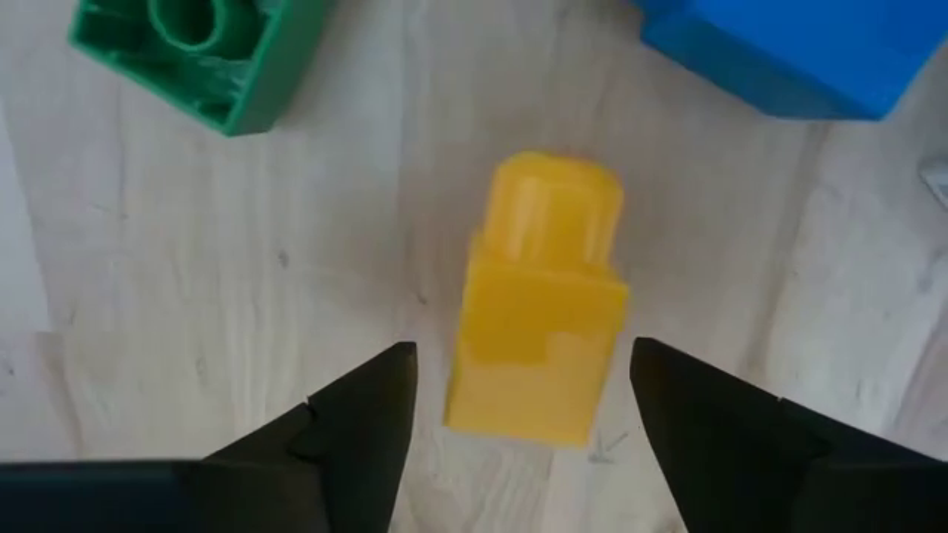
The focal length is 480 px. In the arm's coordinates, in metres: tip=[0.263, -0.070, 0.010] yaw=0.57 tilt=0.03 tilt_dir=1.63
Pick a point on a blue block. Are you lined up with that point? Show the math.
Blue block: pixel (785, 52)
Going straight down, the gripper lands at: (522, 355)
Error right in the image ≈ 0.040 m
Error up in the image ≈ 0.062 m
Image right, in the arm's axes = (cos(yaw), sin(yaw)) = (cos(0.57), sin(0.57)) = (0.842, 0.540)
Image up, in the arm's axes = (-sin(yaw), cos(yaw)) = (-0.540, 0.842)
Move = error right * image right + error up * image up = 0.040 * (0.842, 0.540) + 0.062 * (-0.540, 0.842) = (0.000, 0.074) m
Target = tip + move = (0.263, -0.070) + (0.000, 0.074) = (0.263, 0.004) m
Length of the move = sqrt(0.000^2 + 0.074^2) = 0.074 m
Lined up (within 0.02 m)? 0.074 >= 0.02, so no
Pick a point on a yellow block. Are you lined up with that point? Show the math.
Yellow block: pixel (538, 304)
Going straight down, the gripper lands at: (522, 355)
Error right in the image ≈ 0.002 m
Error up in the image ≈ 0.019 m
Image right, in the arm's axes = (cos(yaw), sin(yaw)) = (cos(0.57), sin(0.57)) = (0.842, 0.540)
Image up, in the arm's axes = (-sin(yaw), cos(yaw)) = (-0.540, 0.842)
Move = error right * image right + error up * image up = 0.002 * (0.842, 0.540) + 0.019 * (-0.540, 0.842) = (-0.009, 0.017) m
Target = tip + move = (0.263, -0.070) + (-0.009, 0.017) = (0.254, -0.053) m
Length of the move = sqrt((-0.009)^2 + 0.017^2) = 0.019 m
Lined up (within 0.02 m)? 0.019 < 0.02, so yes
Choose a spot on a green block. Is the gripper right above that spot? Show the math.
Green block: pixel (200, 52)
Going straight down, the gripper lands at: (522, 355)
Error right in the image ≈ -0.060 m
Error up in the image ≈ 0.064 m
Image right, in the arm's axes = (cos(yaw), sin(yaw)) = (cos(0.57), sin(0.57)) = (0.842, 0.540)
Image up, in the arm's axes = (-sin(yaw), cos(yaw)) = (-0.540, 0.842)
Move = error right * image right + error up * image up = -0.060 * (0.842, 0.540) + 0.064 * (-0.540, 0.842) = (-0.085, 0.021) m
Target = tip + move = (0.263, -0.070) + (-0.085, 0.021) = (0.178, -0.049) m
Length of the move = sqrt((-0.085)^2 + 0.021^2) = 0.088 m
Lined up (within 0.02 m)? 0.088 >= 0.02, so no
